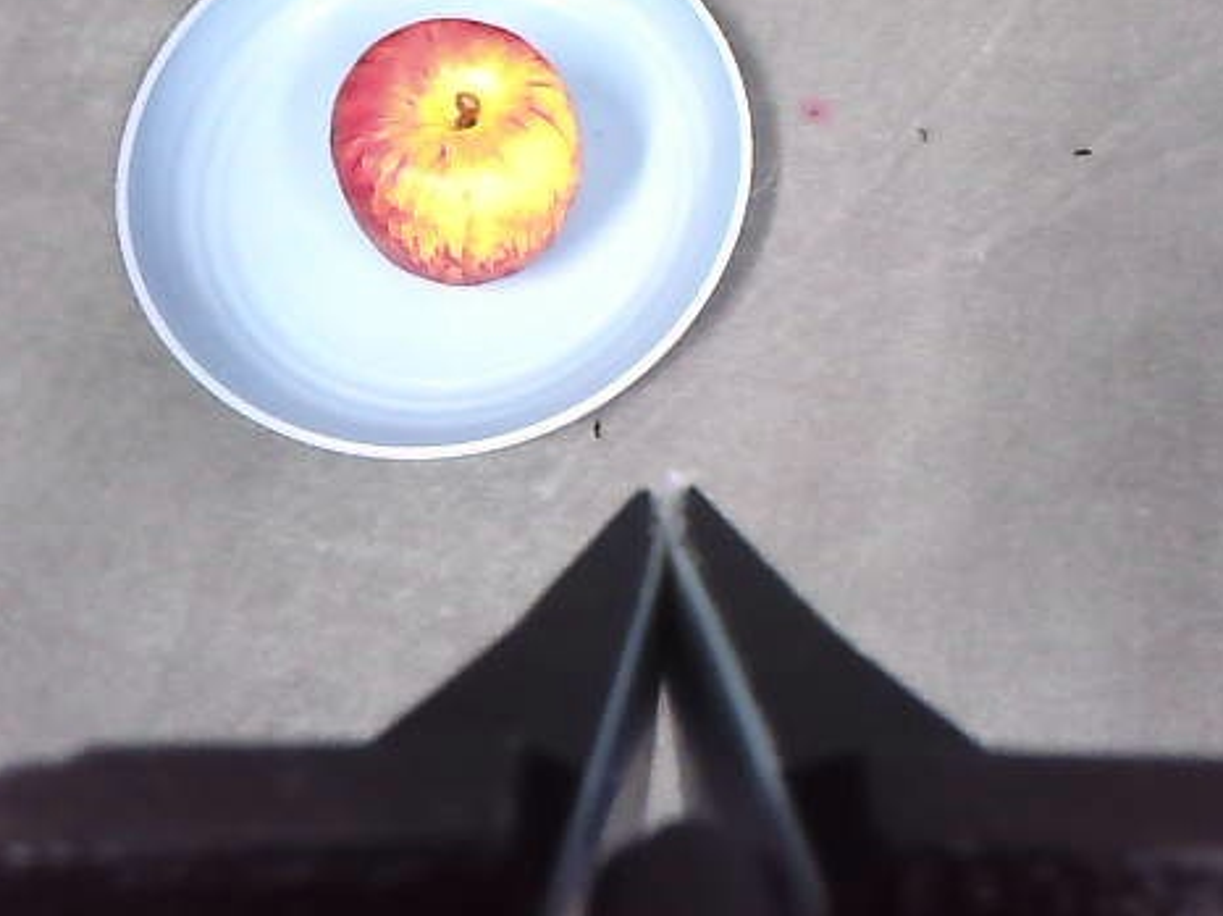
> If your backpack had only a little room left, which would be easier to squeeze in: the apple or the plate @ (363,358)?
The apple
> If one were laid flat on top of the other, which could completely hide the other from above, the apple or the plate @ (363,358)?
The plate
